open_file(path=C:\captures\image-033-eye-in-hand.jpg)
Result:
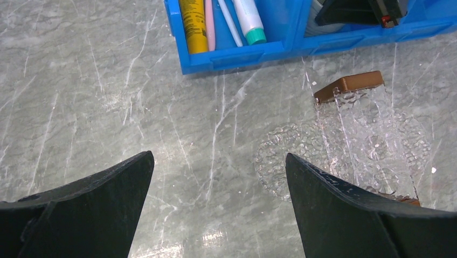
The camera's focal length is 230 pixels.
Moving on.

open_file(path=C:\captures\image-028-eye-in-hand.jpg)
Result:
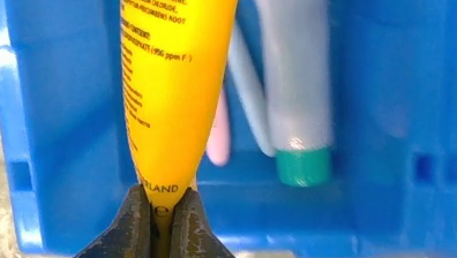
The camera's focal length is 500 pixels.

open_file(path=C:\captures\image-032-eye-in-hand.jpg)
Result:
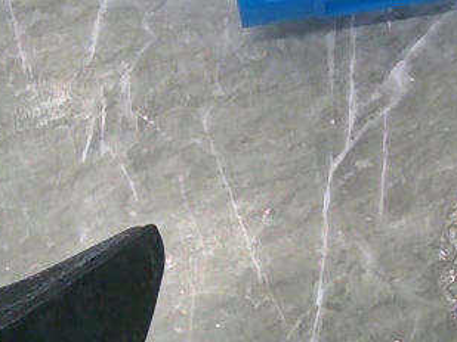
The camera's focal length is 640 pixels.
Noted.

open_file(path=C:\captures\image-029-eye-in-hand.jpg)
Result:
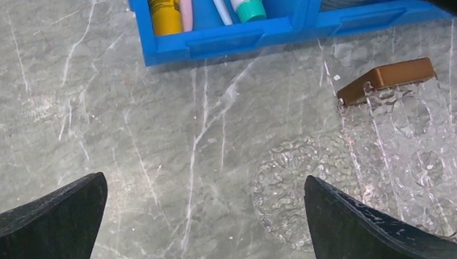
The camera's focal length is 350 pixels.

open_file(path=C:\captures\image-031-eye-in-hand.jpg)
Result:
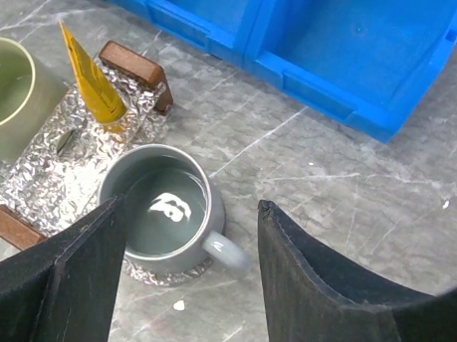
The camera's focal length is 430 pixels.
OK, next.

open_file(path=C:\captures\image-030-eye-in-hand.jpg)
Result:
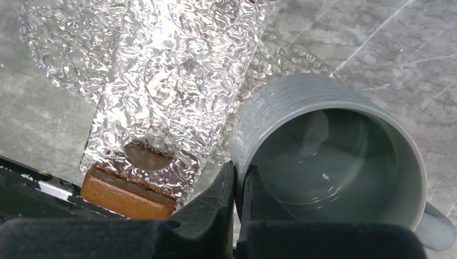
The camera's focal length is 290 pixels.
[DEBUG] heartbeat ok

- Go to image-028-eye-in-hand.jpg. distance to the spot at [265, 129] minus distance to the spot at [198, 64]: 15 centimeters
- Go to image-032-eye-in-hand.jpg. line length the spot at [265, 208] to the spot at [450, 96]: 12 centimeters
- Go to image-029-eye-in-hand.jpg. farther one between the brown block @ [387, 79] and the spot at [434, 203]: The spot at [434, 203]
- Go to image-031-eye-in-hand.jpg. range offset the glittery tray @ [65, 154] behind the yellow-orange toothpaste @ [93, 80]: 5 centimeters
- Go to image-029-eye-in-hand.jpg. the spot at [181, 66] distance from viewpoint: 37 centimeters
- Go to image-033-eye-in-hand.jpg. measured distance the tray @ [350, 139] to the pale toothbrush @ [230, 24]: 26 centimeters
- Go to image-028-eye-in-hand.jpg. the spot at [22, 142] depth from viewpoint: 17 centimeters
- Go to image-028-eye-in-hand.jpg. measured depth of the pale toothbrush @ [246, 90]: 26 centimeters
